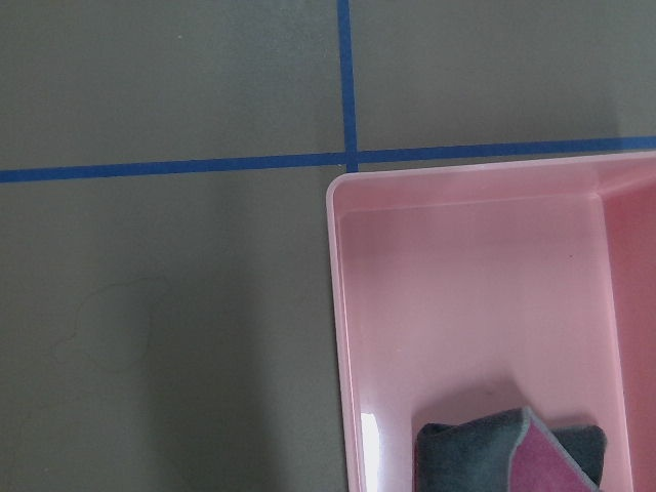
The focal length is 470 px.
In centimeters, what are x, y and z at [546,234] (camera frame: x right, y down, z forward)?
(17.9, -0.8, 39.0)

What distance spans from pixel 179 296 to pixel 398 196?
192mm

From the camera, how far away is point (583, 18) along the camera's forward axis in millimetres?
402

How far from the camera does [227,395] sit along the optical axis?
0.38m

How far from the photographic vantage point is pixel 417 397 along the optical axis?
0.38 metres

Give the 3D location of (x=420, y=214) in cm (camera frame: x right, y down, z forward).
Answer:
(7.5, -2.4, 38.8)

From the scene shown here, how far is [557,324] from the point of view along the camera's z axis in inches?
15.22

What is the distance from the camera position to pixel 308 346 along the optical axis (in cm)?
38.2

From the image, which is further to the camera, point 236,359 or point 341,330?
point 236,359

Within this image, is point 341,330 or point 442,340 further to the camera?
point 442,340

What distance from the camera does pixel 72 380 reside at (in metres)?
0.38

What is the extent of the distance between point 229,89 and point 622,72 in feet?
1.09

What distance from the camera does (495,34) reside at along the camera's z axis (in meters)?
0.40

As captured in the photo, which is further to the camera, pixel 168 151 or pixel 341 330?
pixel 168 151

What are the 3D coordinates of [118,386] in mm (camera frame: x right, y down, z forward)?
(-169, 114, 379)

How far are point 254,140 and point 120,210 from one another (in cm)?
12.3

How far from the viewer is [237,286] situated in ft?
1.26

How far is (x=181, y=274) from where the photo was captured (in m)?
0.39

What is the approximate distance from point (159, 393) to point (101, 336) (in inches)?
2.55

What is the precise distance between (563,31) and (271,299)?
1.097ft

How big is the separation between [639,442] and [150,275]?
16.26 inches
